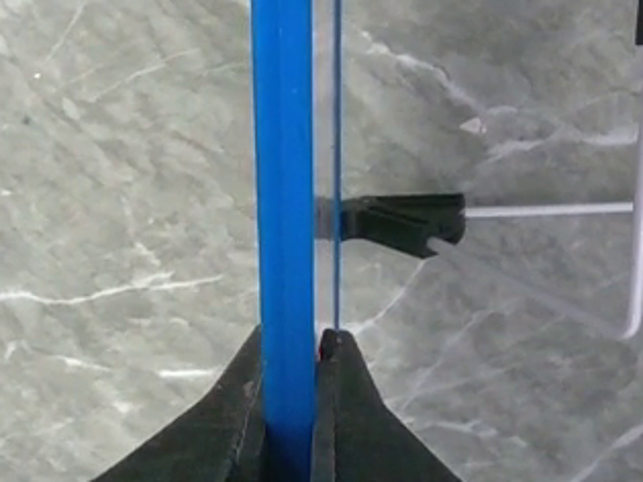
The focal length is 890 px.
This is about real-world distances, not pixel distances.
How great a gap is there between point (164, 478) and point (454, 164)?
0.288m

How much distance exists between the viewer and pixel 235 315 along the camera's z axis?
1.285 feet

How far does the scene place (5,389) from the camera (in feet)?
1.364

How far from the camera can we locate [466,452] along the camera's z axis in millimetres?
406

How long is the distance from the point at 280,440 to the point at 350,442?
10 mm

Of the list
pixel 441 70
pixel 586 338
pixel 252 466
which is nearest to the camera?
pixel 252 466

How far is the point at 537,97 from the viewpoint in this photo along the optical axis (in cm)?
34.6

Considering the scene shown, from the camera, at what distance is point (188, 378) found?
1.329ft

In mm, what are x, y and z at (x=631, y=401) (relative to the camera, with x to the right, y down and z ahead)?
(138, 71, 389)

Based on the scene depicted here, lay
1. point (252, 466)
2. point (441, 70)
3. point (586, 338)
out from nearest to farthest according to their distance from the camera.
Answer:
point (252, 466)
point (441, 70)
point (586, 338)

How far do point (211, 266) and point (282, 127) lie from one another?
0.294 m

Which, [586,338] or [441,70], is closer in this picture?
[441,70]

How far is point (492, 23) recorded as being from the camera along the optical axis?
1.108ft

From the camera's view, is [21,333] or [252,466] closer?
[252,466]

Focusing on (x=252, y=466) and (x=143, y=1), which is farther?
(x=143, y=1)

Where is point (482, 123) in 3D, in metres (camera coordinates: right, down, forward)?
(0.064, -0.047, 0.352)

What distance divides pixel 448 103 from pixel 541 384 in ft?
0.439

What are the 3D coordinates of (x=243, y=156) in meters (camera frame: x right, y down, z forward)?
(-0.032, -0.035, 0.365)

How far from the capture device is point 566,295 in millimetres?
375

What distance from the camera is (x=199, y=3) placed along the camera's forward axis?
0.345 meters

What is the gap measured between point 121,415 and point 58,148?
0.424 feet

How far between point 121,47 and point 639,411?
0.272m

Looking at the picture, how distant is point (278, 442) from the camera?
0.096 m
